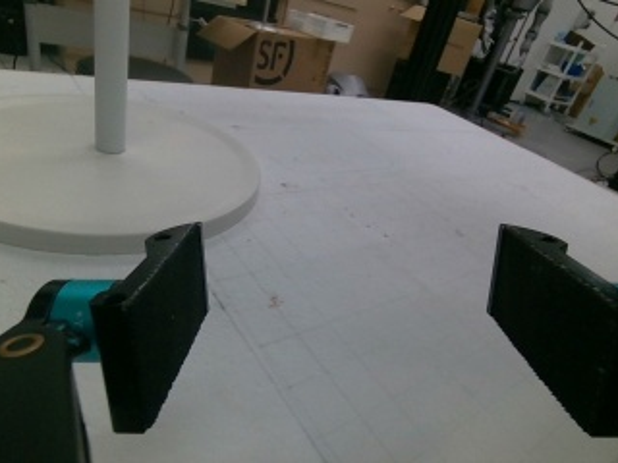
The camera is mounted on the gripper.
> What's the spatial distance between the spot at 246,126 and the white stand located at 107,78? Report lengths in mm. Number only.
189
> Range to the white stand located at 107,78? Report lengths in mm. Number only.
257
> Say the depth of the spot at 385,197. Report lengths in mm. Number only.
378
